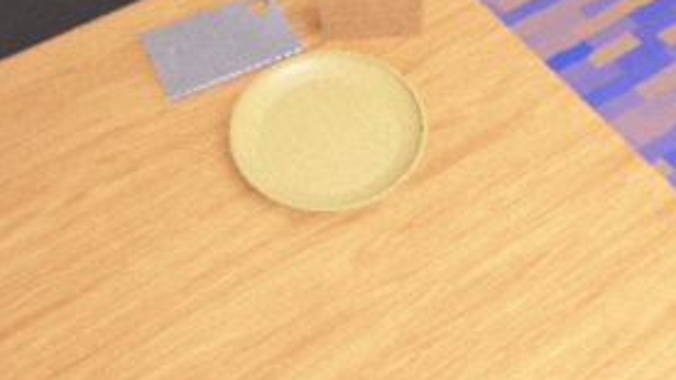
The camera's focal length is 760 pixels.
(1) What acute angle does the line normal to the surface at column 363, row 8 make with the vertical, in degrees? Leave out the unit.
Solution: 90
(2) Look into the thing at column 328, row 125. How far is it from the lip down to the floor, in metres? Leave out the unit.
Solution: 0.019
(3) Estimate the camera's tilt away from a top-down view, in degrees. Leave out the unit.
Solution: 31
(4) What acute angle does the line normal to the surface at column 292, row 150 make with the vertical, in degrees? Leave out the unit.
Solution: 0
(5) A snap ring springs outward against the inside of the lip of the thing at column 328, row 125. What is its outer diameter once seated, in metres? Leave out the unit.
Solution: 0.247
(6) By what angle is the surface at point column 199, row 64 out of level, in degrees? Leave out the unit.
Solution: 0
